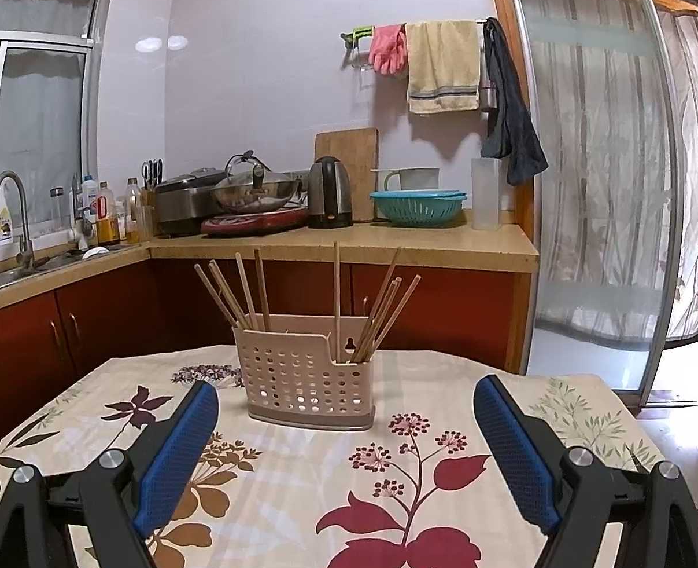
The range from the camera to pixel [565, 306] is 1.34 meters.
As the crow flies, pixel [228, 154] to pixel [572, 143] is 1.52 meters.
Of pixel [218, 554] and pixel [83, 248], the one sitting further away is pixel [83, 248].
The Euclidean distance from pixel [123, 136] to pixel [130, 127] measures 0.07 meters.
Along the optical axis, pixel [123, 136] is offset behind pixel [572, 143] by 0.22 meters.
